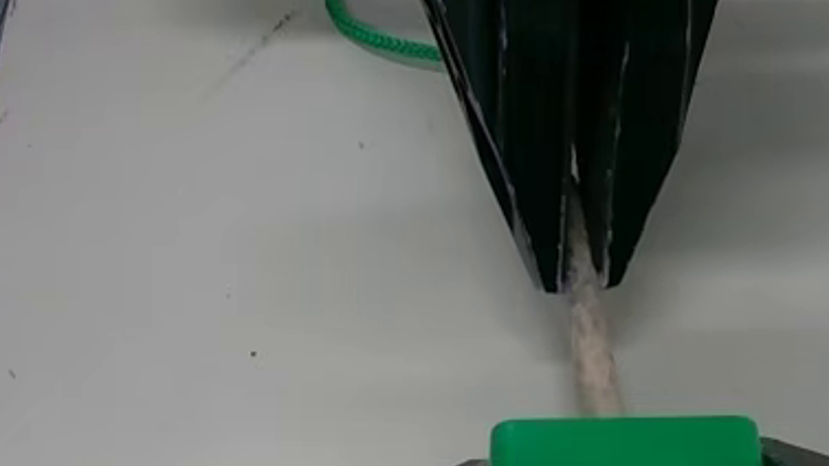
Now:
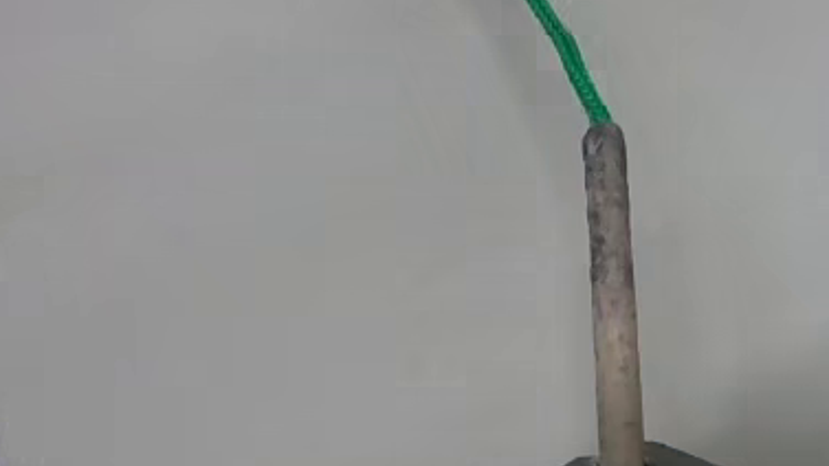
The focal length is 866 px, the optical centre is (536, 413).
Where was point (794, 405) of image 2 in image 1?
out of view
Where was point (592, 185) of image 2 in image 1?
out of view
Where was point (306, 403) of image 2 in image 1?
out of view
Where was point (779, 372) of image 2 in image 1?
out of view
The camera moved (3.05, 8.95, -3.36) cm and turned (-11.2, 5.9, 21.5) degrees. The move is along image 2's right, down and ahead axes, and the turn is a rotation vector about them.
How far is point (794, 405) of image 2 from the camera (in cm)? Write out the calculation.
Same point in image 1: out of view, so can't triangulate
Depth by eye ≈ 12.7 cm
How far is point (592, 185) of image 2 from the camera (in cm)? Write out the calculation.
Same point in image 1: out of view, so can't triangulate
Depth by eye ≈ 9.5 cm
